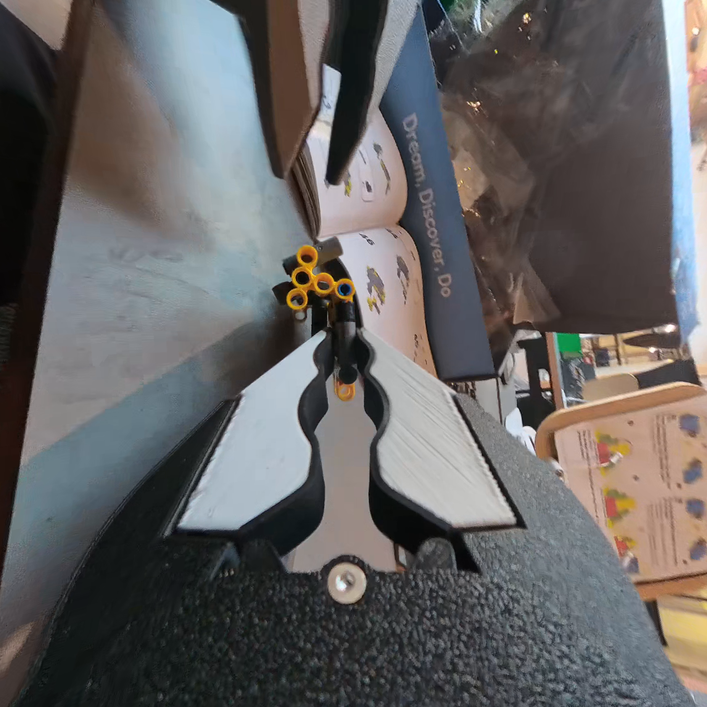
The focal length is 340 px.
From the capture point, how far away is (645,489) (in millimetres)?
482

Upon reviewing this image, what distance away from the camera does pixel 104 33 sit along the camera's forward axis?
0.122 meters

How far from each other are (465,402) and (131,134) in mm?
148

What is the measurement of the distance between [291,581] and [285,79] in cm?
13.0

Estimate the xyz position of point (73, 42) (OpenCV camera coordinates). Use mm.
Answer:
(-96, -106, 119)

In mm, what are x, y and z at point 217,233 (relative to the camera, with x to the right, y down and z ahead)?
(-60, -52, 149)

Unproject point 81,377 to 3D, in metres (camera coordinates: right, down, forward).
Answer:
(-0.081, 0.007, 0.099)

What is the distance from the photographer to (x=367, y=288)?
219mm

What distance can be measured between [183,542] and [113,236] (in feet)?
0.339

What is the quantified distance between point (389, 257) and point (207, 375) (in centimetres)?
16.9

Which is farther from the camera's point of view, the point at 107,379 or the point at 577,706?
the point at 107,379

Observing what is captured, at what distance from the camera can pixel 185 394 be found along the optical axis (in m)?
0.125

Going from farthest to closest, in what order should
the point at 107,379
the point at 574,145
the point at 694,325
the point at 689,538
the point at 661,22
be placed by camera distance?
1. the point at 689,538
2. the point at 574,145
3. the point at 694,325
4. the point at 661,22
5. the point at 107,379

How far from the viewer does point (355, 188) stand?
0.745 ft

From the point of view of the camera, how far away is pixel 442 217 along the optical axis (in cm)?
29.5

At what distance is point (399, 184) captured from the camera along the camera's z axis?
0.915ft

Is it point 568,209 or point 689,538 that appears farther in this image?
point 689,538

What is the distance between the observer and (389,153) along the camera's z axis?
26.9cm

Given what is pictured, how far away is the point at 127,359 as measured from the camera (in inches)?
4.36

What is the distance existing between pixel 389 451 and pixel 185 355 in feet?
0.294

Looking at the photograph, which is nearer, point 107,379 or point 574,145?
point 107,379

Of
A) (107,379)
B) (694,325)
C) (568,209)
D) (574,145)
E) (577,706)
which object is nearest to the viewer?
(577,706)
